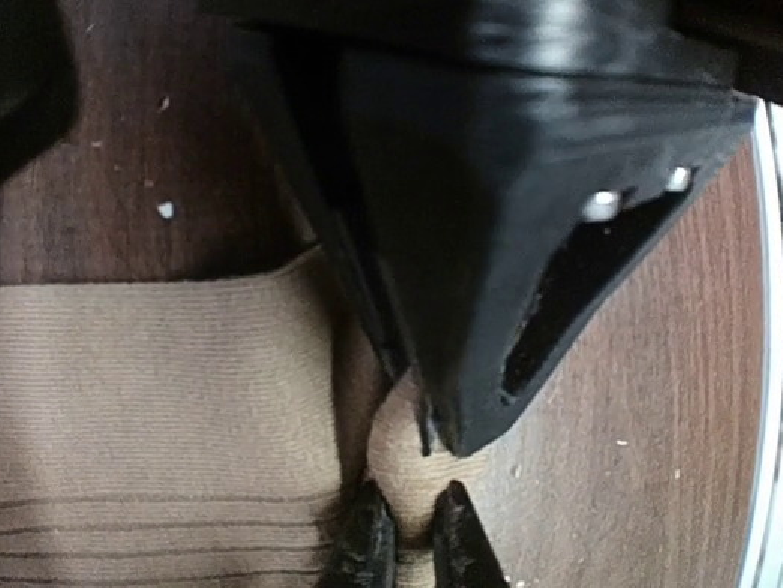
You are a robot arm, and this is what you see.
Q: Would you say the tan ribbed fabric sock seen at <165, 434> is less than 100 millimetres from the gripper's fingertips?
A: yep
